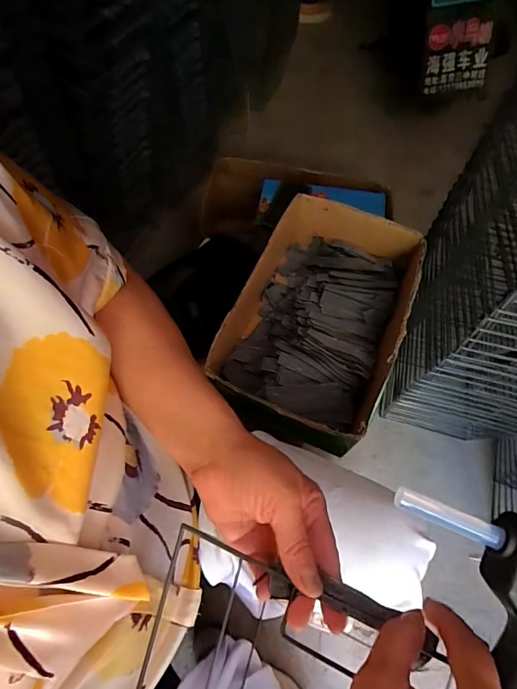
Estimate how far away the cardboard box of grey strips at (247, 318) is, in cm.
67.7
